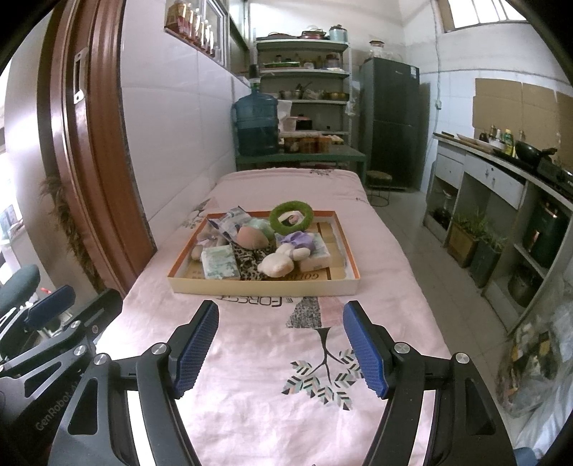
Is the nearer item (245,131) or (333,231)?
(333,231)

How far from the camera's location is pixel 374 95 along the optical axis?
1.68 m

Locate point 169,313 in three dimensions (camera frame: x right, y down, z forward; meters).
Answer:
(-0.171, 0.104, 0.295)

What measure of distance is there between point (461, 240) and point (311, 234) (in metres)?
1.29

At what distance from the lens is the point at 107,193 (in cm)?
29.0

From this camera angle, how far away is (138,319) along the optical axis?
0.914 ft

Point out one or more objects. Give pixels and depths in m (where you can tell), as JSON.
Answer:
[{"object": "wok", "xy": [528, 151]}, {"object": "tray", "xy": [265, 285], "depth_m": 0.312}, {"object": "leopard-print cloth", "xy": [251, 264], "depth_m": 0.359}, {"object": "cream plush toy", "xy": [278, 264], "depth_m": 0.318}]

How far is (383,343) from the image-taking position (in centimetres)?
7.7

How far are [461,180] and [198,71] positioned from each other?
151.2cm

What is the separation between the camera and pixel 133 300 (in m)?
0.31

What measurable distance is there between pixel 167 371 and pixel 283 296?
0.871 ft

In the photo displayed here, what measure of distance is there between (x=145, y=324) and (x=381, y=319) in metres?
0.35

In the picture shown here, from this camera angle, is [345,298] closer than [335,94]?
Yes

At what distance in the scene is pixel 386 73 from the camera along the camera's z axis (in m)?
1.52

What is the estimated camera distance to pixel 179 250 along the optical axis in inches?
17.14

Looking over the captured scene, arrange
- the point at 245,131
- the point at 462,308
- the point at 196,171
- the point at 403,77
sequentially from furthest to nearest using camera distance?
the point at 403,77
the point at 245,131
the point at 462,308
the point at 196,171

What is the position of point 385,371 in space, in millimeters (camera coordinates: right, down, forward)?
(38, 46, 64)

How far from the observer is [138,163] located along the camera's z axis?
14.26 inches
